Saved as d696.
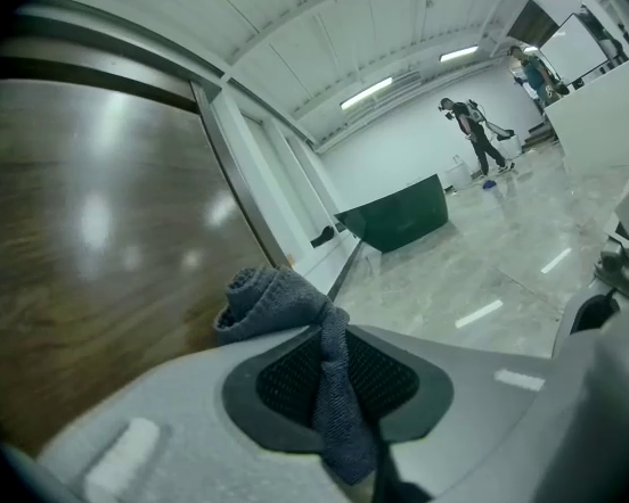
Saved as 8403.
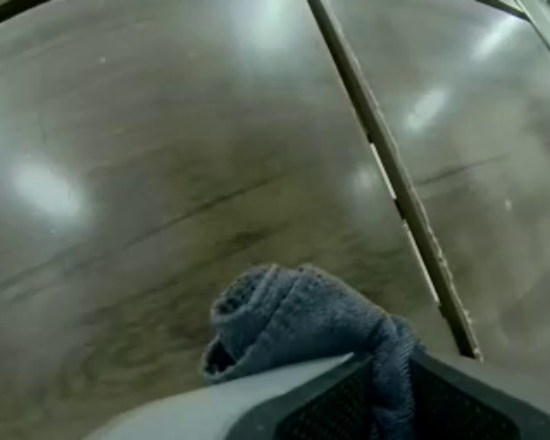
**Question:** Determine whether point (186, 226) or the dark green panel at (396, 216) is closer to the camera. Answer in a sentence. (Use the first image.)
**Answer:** In the comparison between point (186, 226) and the dark green panel at (396, 216), the closer to the camera is point (186, 226).

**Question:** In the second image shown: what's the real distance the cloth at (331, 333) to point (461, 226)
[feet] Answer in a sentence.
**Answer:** The estimated distance from point (461, 226) to the cloth at (331, 333) is 0.3 feet.

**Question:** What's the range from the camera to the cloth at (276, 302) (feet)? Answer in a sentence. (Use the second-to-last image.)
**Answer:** The depth at the cloth at (276, 302) is 0.3 feet.

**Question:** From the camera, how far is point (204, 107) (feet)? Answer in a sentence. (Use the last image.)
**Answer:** The distance from the camera to point (204, 107) is 0.4 feet.

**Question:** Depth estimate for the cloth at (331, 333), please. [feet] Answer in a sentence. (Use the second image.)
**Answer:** Along the camera's viewing axis, the cloth at (331, 333) is 0.3 feet out.

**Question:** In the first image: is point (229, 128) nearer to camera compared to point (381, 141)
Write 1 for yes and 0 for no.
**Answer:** 1

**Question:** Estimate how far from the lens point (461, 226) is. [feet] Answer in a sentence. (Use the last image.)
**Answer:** The distance between the lens and point (461, 226) is 0.4 feet.

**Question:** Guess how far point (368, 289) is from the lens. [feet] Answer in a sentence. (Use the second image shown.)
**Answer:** Point (368, 289) lies at roughly 0.4 feet from the camera.

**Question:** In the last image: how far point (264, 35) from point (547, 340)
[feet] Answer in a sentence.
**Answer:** Point (547, 340) lies at a distance from point (264, 35) of about 0.9 feet.

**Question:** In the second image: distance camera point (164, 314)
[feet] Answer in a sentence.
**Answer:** The depth of point (164, 314) is 0.4 feet.

